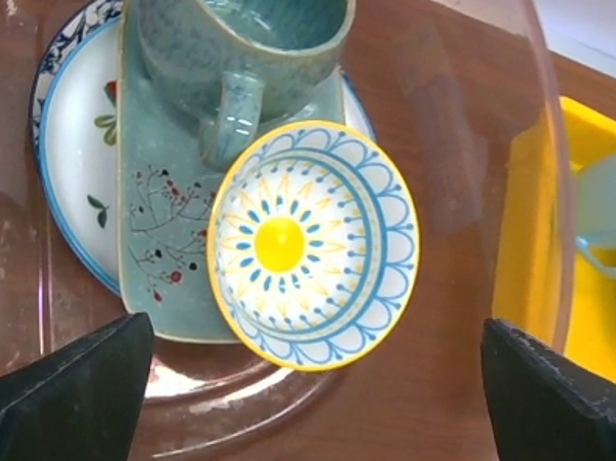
- Estimate the camera's range to the yellow-and-blue patterned bowl at pixel column 311, row 243. (Unit: centimeters)
- ~34.8 cm.
- Estimate the camera's range to point column 405, row 294. (Unit: centimeters)
- ~32.5 cm.
- Estimate the camera's range to the pale green tray at pixel column 158, row 247. (Unit: centimeters)
- ~32.6 cm.
- Estimate the camera's range to the blue floral plate at pixel column 72, row 153. (Unit: centimeters)
- ~33.3 cm.
- Estimate the camera's range to the teal mug at pixel column 247, row 13. (Unit: centimeters)
- ~36.7 cm.
- Estimate the camera's range to point column 591, row 408. (Unit: centimeters)
- ~8.6 cm.
